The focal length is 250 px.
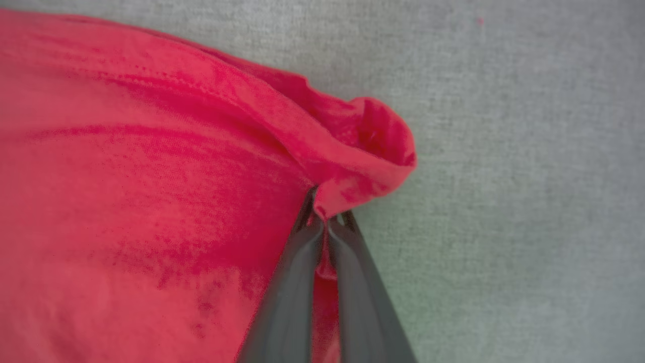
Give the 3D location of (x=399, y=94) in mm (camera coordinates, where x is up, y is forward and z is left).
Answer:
(35, 99, -32)

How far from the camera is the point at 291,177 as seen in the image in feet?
0.339

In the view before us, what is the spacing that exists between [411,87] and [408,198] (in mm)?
46

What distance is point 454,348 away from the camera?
0.118 m

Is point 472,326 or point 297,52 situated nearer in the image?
point 297,52

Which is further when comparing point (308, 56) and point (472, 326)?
point (472, 326)

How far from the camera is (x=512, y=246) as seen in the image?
4.31 inches

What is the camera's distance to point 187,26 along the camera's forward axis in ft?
0.293

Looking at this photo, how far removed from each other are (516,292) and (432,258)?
49mm

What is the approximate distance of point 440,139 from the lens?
0.335ft

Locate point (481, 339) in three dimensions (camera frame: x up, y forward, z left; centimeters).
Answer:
(-8.0, 11.8, -8.0)

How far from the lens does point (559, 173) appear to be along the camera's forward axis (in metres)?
0.106

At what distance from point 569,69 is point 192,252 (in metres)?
0.180

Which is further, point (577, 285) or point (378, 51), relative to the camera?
point (577, 285)

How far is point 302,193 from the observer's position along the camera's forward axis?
103mm

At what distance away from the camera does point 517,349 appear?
122 millimetres

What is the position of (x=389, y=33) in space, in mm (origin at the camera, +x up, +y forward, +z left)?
(57, 95, -27)

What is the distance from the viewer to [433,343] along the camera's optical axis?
116mm

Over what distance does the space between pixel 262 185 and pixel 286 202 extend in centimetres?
1.2

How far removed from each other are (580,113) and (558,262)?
0.233 ft

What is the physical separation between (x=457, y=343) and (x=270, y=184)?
119 millimetres
